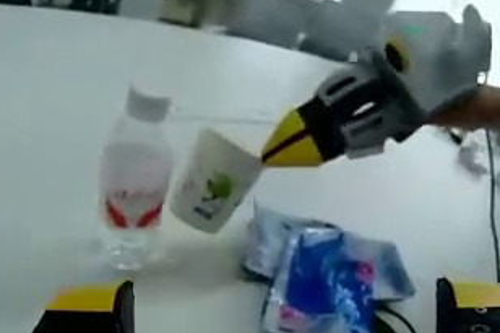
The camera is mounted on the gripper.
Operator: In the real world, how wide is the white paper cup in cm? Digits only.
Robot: 5.5
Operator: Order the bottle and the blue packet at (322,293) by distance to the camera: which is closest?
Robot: bottle
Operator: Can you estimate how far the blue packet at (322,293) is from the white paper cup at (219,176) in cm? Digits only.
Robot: 15.4
